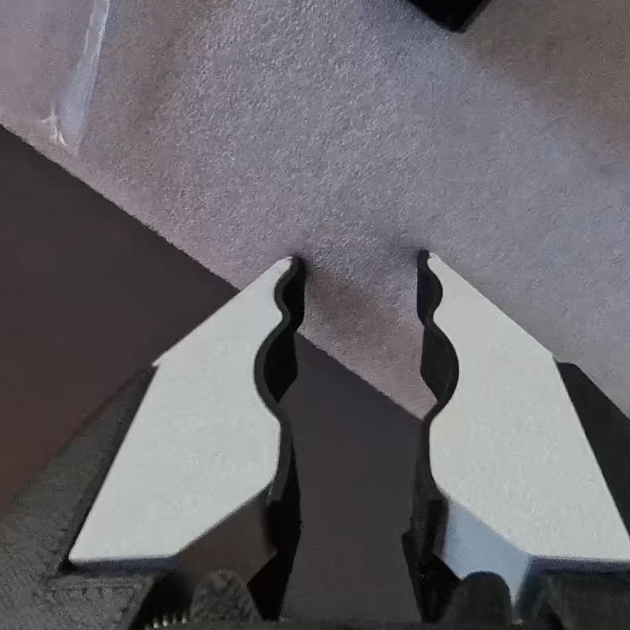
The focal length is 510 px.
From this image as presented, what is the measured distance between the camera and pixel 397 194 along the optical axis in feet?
0.477

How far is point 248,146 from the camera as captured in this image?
0.477 ft

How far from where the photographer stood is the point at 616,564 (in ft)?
0.195

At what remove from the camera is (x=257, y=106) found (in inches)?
5.59

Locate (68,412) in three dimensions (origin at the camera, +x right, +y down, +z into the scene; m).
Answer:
(-0.077, 0.031, 0.174)

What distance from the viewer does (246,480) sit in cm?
7.5

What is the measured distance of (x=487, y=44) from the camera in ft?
0.435

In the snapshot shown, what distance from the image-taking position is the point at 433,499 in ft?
0.230

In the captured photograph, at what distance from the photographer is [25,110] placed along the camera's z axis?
5.79 inches

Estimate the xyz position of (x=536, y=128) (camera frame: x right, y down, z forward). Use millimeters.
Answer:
(63, -53, 137)

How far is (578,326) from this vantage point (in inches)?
5.99
